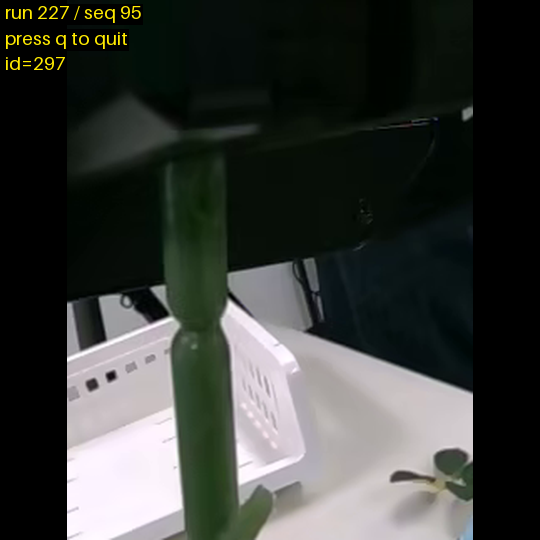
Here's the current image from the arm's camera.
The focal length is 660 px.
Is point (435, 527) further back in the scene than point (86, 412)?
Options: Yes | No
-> No
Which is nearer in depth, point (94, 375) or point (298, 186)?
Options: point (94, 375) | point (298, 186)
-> point (298, 186)
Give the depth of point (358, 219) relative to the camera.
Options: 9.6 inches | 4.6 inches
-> 4.6 inches
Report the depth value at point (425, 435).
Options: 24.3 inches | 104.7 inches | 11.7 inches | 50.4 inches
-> 24.3 inches
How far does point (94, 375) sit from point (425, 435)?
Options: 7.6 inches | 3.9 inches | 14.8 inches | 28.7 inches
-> 14.8 inches
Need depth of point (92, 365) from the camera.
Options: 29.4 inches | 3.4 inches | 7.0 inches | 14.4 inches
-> 29.4 inches
